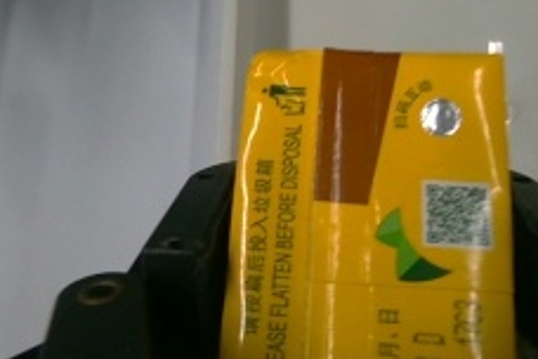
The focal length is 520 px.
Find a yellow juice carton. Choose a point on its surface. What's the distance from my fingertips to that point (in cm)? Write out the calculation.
Where the fingertips would meet: at (346, 193), depth ≈ 11.2 cm
Yellow juice carton: at (366, 346), depth ≈ 5.9 cm
Ahead = object depth − fingertip depth = 5.9 − 11.2 = -5.3 cm
Right of the fingertips ≈ -0.2 cm
Down from the fingertips ≈ 1.4 cm
Straight-line distance = √(ahead² + right² + down²) = √((-5.3)² + (-0.2)² + 1.4²) = 5.5 cm
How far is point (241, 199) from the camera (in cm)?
6.4
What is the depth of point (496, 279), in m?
0.061
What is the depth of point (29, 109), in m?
0.198
